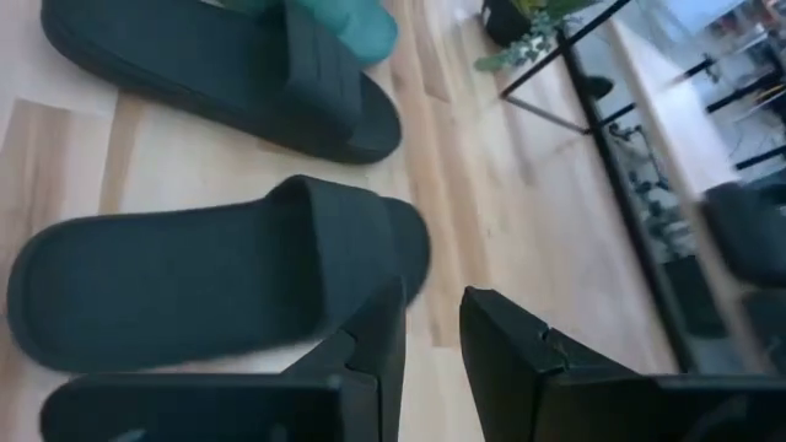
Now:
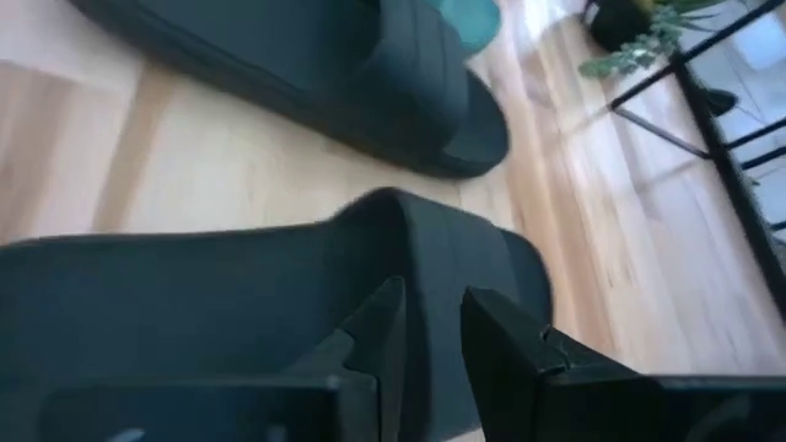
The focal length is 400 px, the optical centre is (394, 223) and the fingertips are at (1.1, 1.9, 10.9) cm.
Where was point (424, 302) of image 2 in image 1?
[321, 260]
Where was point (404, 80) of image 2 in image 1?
[310, 97]
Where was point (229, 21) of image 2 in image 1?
[179, 58]
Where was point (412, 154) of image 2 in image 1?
[323, 147]
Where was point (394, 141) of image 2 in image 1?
[309, 138]
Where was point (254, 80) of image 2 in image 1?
[202, 101]
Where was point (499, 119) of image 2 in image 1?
[393, 116]
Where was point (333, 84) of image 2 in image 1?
[260, 100]
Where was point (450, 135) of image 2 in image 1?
[351, 132]
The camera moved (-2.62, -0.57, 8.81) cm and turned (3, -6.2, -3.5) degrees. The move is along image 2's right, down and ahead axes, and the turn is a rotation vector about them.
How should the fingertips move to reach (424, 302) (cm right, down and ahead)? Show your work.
Match in image 1: (321, 260)
Lens distortion: small
With the camera's turn undone = (321, 260) rotated by (-3, 6.2, 3.5) degrees = (362, 277)
Parallax in x = 362 - 424 = -62 px
Pixels from centre = 362 - 394 = -32 px
Depth = (focal length * move right - pixels from centre * move ahead) / parallax = (400 * (-2.62) - (-32) * 8.81) / (-62) = (-1048 - (-281.92)) / (-62) = -766.08 / (-62) = 12.4 cm
Right of the camera = (x - centre x) * depth / focal length = (424 - 394) * 12.4 / 400 = 0.9 cm
Down from the camera = (y - centre y) * depth / focal length = (302 - 223) * 12.4 / 400 = 2.4 cm
Offset = (right, down, depth) - fingertips = (0.9, 2.4, 12.4) - (1.1, 1.9, 10.9) = (-0.2, 0.5, 1.5) cm
Between the fingers? maybe
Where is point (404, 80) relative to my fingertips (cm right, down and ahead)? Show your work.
Match in image 1: (310, 97)
Lens distortion: small
With the camera's turn undone = (310, 97) rotated by (-3, 6.2, 3.5) degrees = (362, 118)
Parallax in x = 362 - 404 = -42 px
Pixels from centre = 362 - 394 = -32 px
Depth = (focal length * move right - pixels from centre * move ahead) / parallax = (400 * (-2.62) - (-32) * 8.81) / (-42) = (-1048 - (-281.92)) / (-42) = -766.08 / (-42) = 18.2 cm
Right of the camera = (x - centre x) * depth / focal length = (404 - 394) * 18.2 / 400 = 0.5 cm
Down from the camera = (y - centre y) * depth / focal length = (80 - 223) * 18.2 / 400 = -6.5 cm
Offset = (right, down, depth) - fingertips = (0.5, -6.5, 18.2) - (1.1, 1.9, 10.9) = (-0.6, -8.4, 7.3) cm
Between the fingers? no
